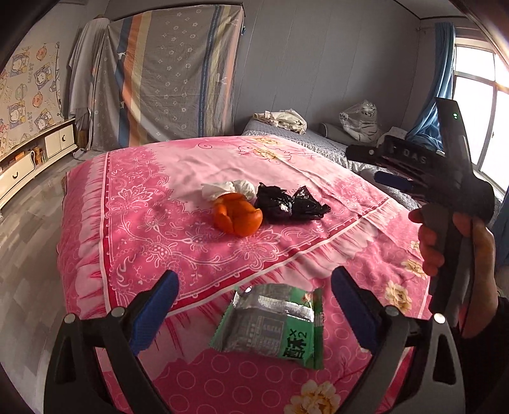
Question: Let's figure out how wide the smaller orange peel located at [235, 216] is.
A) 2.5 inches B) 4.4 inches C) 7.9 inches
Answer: A

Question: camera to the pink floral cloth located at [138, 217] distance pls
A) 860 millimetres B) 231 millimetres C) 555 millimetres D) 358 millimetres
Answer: B

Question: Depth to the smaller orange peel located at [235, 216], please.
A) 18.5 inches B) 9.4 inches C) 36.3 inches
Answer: B

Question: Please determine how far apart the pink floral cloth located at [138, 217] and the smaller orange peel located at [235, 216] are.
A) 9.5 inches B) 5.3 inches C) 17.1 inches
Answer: B

